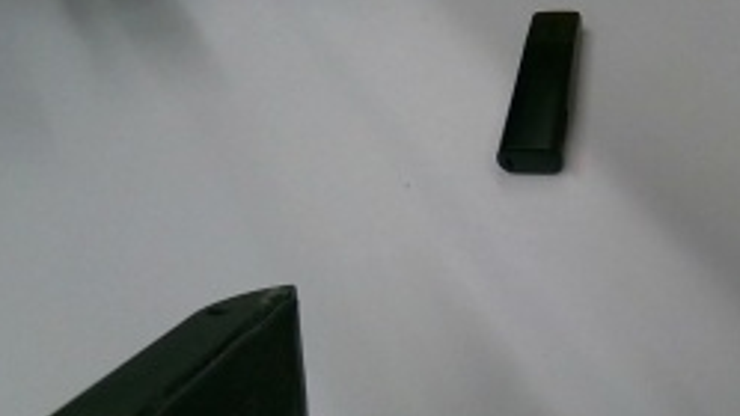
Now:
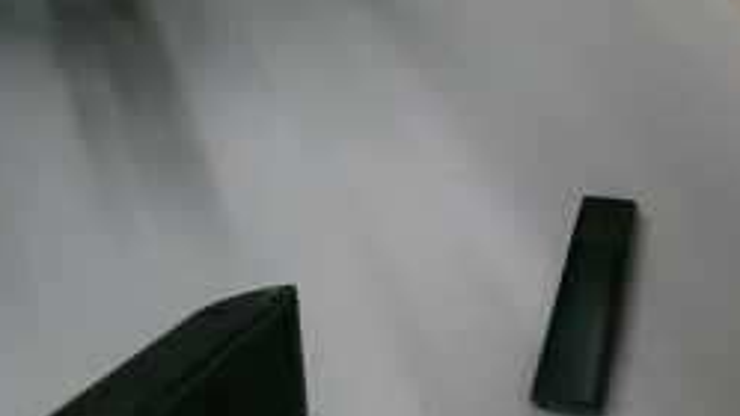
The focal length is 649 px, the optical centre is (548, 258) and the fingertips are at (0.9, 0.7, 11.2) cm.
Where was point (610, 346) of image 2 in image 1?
[564, 113]
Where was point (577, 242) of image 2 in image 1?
[529, 45]
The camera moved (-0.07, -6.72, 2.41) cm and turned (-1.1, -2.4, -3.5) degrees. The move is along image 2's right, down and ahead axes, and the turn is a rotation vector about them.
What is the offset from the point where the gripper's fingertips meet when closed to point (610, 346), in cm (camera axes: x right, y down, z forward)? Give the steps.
In image 1: (564, 113)
Lens distortion: small
Corrected for the turn = (564, 113) rotated by (1.1, 2.4, 3.5) degrees = (601, 102)
Parallax in y = 102 − 346 = -244 px
Pixels from centre = 102 − 258 = -156 px
Depth = (focal length × move down − pixels from centre × move ahead) ÷ parallax = (649 × (-6.72) − (-156) × 2.41) ÷ (-244) = (-4361.28 − (-375.96)) ÷ (-244) = -3985.32 ÷ (-244) = 16.3 cm
Right of the camera = (x − centre x) × depth ÷ focal length = (610 − 548) × 16.3 ÷ 649 = 1.6 cm
Down from the camera = (y − centre y) × depth ÷ focal length = (346 − 258) × 16.3 ÷ 649 = 2.2 cm
Offset = (right, down, depth) − fingertips = (1.6, 2.2, 16.3) − (0.9, 0.7, 11.2) = (0.7, 1.5, 5.1) cm
Between the fingers? no
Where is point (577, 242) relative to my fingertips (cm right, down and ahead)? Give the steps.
In image 1: (529, 45)
Lens distortion: small
Corrected for the turn = (529, 45) rotated by (1.1, 2.4, 3.5) degrees = (570, 31)
Parallax in y = 31 − 242 = -211 px
Pixels from centre = 31 − 258 = -227 px
Depth = (focal length × move down − pixels from centre × move ahead) ÷ parallax = (649 × (-6.72) − (-227) × 2.41) ÷ (-211) = (-4361.28 − (-547.07)) ÷ (-211) = -3814.21 ÷ (-211) = 18.1 cm
Right of the camera = (x − centre x) × depth ÷ focal length = (577 − 548) × 18.1 ÷ 649 = 0.8 cm
Down from the camera = (y − centre y) × depth ÷ focal length = (242 − 258) × 18.1 ÷ 649 = -0.4 cm
Offset = (right, down, depth) − fingertips = (0.8, -0.4, 18.1) − (0.9, 0.7, 11.2) = (-0.1, -1.1, 6.9) cm
Between the fingers? no
